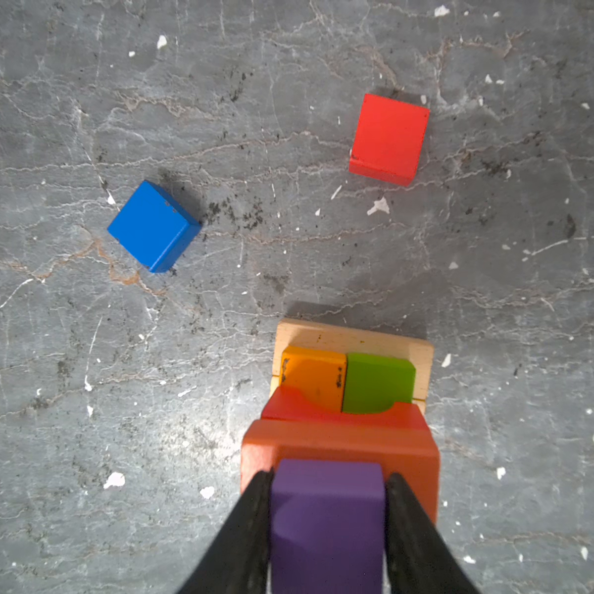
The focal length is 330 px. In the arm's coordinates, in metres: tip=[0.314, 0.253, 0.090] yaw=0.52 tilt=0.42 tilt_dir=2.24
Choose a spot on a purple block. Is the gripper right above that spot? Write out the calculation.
Purple block: pixel (327, 498)
Where the gripper would land: (324, 488)
Offset right in the image ≈ 0.001 m
Offset up in the image ≈ 0.004 m
Image right, in the arm's axes = (cos(yaw), sin(yaw)) = (cos(0.52), sin(0.52)) = (0.868, 0.497)
Image up, in the arm's axes = (-sin(yaw), cos(yaw)) = (-0.497, 0.868)
Move = offset right * image right + offset up * image up = 0.001 * (0.868, 0.497) + 0.004 * (-0.497, 0.868) = (-0.001, 0.004) m
Goal = tip + move = (0.314, 0.253) + (-0.001, 0.004) = (0.313, 0.257) m
Distance to move = sqrt((-0.001)^2 + 0.004^2) = 0.004 m
Lined up (within 0.02 m)? 0.004 < 0.02, so yes
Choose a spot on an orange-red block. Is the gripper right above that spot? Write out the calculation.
Orange-red block: pixel (403, 450)
Where the gripper would land: (324, 488)
Offset right in the image ≈ 0.023 m
Offset up in the image ≈ 0.008 m
Image right, in the arm's axes = (cos(yaw), sin(yaw)) = (cos(0.52), sin(0.52)) = (0.868, 0.497)
Image up, in the arm's axes = (-sin(yaw), cos(yaw)) = (-0.497, 0.868)
Move = offset right * image right + offset up * image up = 0.023 * (0.868, 0.497) + 0.008 * (-0.497, 0.868) = (0.016, 0.018) m
Goal = tip + move = (0.314, 0.253) + (0.016, 0.018) = (0.330, 0.271) m
Distance to move = sqrt(0.016^2 + 0.018^2) = 0.024 m
Lined up (within 0.02 m)? 0.024 >= 0.02, so no
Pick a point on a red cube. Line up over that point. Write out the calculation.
Red cube: pixel (393, 122)
Where the gripper would land: (324, 488)
Offset right in the image ≈ 0.027 m
Offset up in the image ≈ 0.121 m
Image right, in the arm's axes = (cos(yaw), sin(yaw)) = (cos(0.52), sin(0.52)) = (0.868, 0.497)
Image up, in the arm's axes = (-sin(yaw), cos(yaw)) = (-0.497, 0.868)
Move = offset right * image right + offset up * image up = 0.027 * (0.868, 0.497) + 0.121 * (-0.497, 0.868) = (-0.037, 0.118) m
Goal = tip + move = (0.314, 0.253) + (-0.037, 0.118) = (0.277, 0.371) m
Distance to move = sqrt((-0.037)^2 + 0.118^2) = 0.124 m
Lined up to begin with (within 0.02 m)? 0.124 >= 0.02, so no
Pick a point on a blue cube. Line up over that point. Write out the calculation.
Blue cube: pixel (156, 229)
Where the gripper would land: (324, 488)
Offset right in the image ≈ -0.084 m
Offset up in the image ≈ 0.077 m
Image right, in the arm's axes = (cos(yaw), sin(yaw)) = (cos(0.52), sin(0.52)) = (0.868, 0.497)
Image up, in the arm's axes = (-sin(yaw), cos(yaw)) = (-0.497, 0.868)
Move = offset right * image right + offset up * image up = -0.084 * (0.868, 0.497) + 0.077 * (-0.497, 0.868) = (-0.111, 0.025) m
Goal = tip + move = (0.314, 0.253) + (-0.111, 0.025) = (0.203, 0.278) m
Distance to move = sqrt((-0.111)^2 + 0.025^2) = 0.114 m
Lined up to begin with (within 0.02 m)? 0.114 >= 0.02, so no
